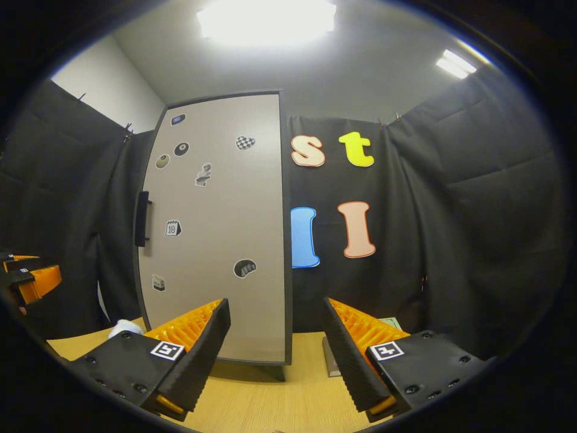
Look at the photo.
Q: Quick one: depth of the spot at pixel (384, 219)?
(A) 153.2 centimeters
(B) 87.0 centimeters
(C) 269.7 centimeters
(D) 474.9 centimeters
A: (B)
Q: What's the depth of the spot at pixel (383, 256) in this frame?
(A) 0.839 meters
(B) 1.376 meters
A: (A)
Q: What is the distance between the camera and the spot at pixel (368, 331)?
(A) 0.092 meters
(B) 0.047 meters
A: (A)
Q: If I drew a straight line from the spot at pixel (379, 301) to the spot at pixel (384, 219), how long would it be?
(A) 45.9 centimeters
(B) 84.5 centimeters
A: (A)
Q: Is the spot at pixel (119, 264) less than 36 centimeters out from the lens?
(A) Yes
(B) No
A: (B)
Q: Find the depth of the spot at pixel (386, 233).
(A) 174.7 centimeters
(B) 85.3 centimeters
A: (B)
